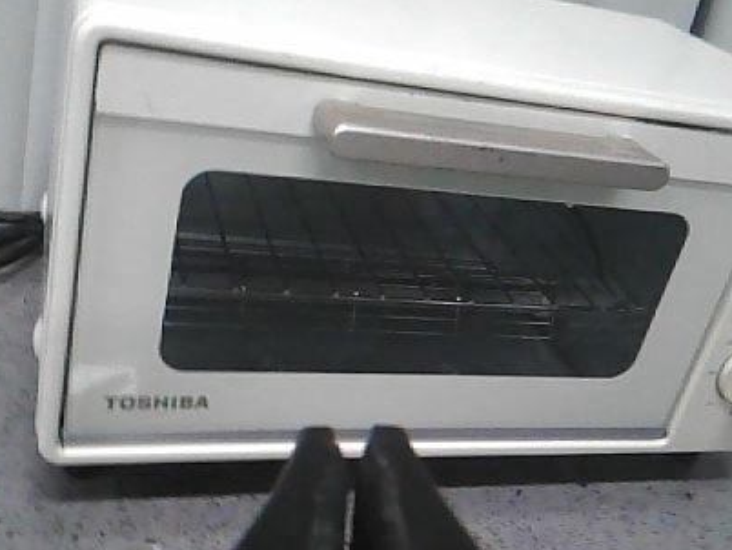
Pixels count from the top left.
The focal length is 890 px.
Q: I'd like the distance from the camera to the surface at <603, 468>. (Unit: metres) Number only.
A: 0.479
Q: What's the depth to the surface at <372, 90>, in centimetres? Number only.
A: 31.7
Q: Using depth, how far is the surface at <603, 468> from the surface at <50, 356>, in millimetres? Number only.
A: 291
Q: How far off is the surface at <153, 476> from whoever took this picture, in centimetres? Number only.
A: 40.4
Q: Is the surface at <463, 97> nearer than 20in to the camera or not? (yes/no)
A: yes
